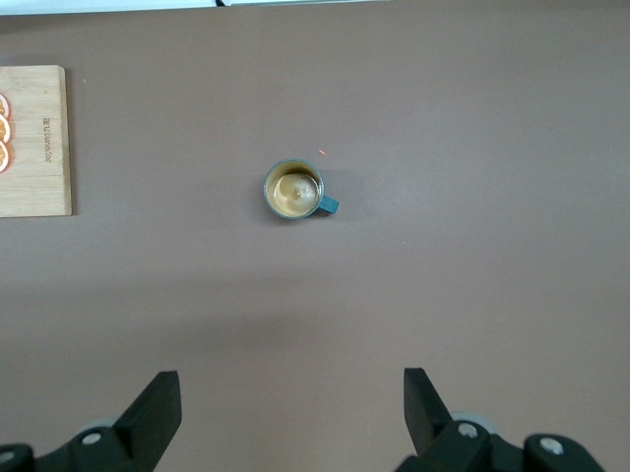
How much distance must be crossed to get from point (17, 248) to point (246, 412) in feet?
1.528

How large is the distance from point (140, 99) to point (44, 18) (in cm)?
20.2

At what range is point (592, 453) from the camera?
24.17 inches

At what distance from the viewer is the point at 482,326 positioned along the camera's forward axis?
0.612 meters

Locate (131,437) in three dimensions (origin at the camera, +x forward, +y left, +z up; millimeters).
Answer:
(114, 56, -60)

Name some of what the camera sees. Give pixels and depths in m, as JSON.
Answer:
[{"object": "cup", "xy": [293, 190], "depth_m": 0.610}]

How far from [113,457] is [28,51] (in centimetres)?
75.5

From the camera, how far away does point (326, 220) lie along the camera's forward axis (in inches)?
24.13

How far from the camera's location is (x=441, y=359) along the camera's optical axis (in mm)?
615

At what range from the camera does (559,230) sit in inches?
23.82

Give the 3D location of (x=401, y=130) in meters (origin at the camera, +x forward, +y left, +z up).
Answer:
(0.605, -0.133, 0.171)

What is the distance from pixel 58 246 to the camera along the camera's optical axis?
2.039 feet

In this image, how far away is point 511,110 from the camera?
60.1 cm

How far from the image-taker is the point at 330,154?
1.999 ft

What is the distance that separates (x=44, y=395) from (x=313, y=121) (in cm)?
63.6
